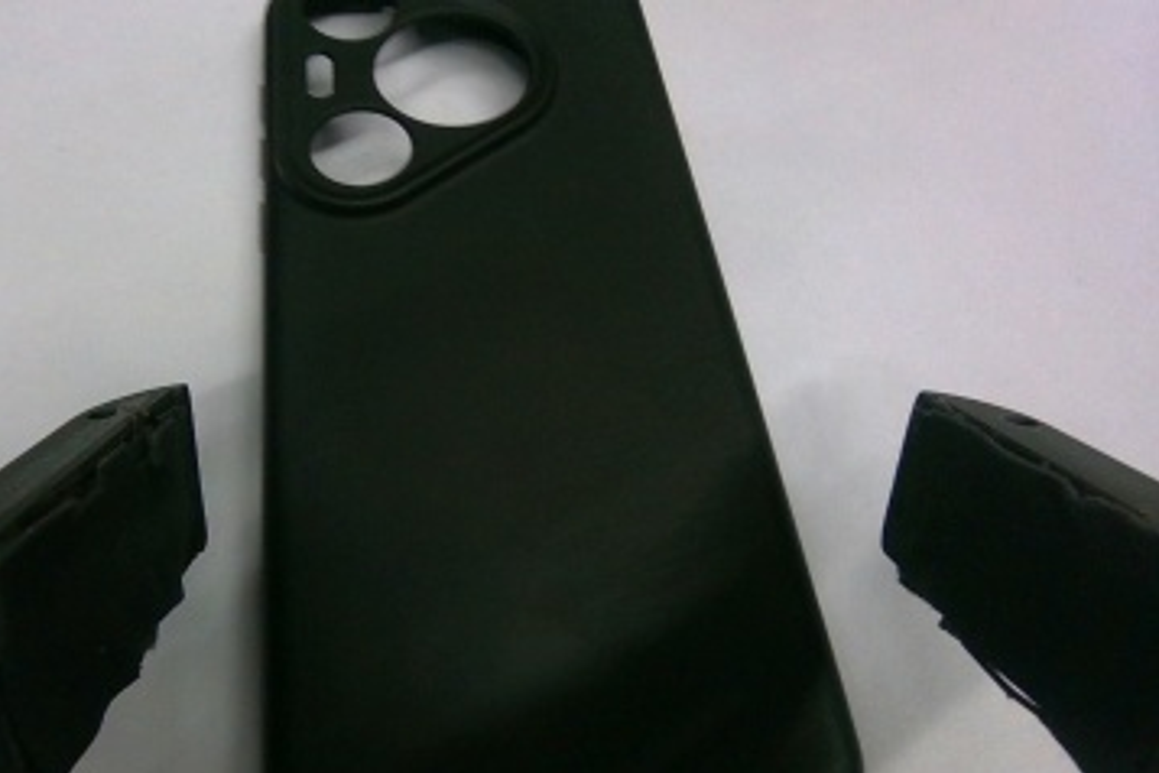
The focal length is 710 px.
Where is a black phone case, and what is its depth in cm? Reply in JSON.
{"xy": [547, 618], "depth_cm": 9.5}
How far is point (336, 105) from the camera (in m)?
0.128
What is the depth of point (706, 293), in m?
0.117
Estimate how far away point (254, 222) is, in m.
0.131
